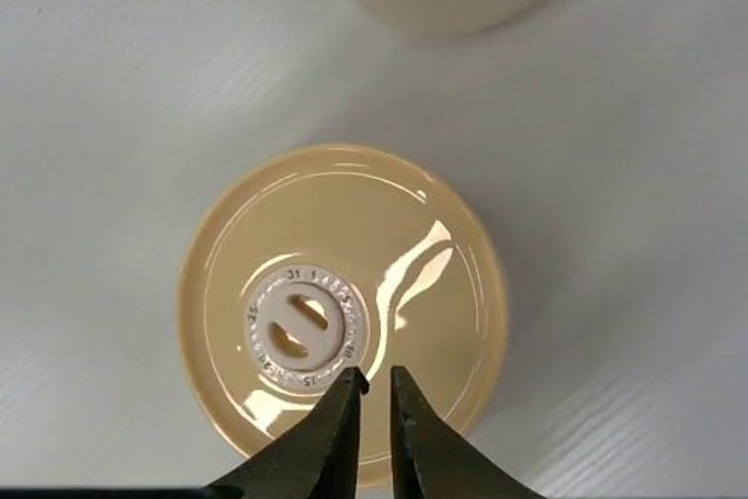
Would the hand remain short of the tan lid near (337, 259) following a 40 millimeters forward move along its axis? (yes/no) Yes
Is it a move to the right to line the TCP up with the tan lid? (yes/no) No
